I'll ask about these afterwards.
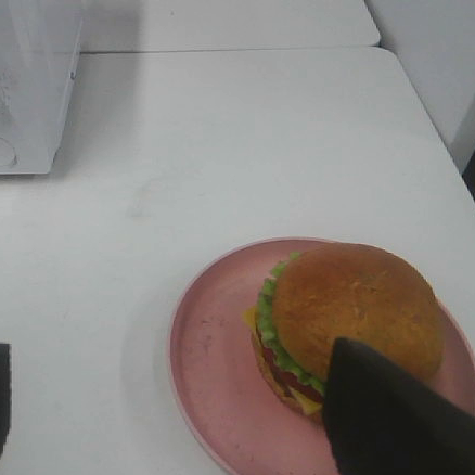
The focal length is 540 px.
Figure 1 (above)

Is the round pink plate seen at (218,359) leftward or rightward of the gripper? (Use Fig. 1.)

Right!

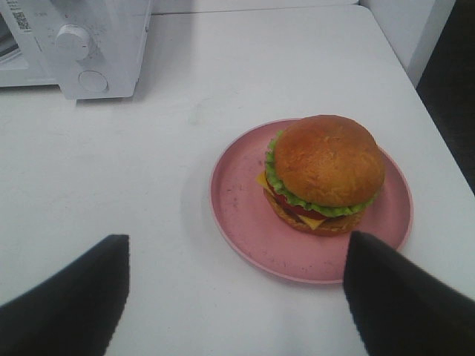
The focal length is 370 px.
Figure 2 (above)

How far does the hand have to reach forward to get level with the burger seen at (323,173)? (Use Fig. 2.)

7.8 inches.

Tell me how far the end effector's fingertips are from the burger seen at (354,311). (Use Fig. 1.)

That's about 8.6 inches.

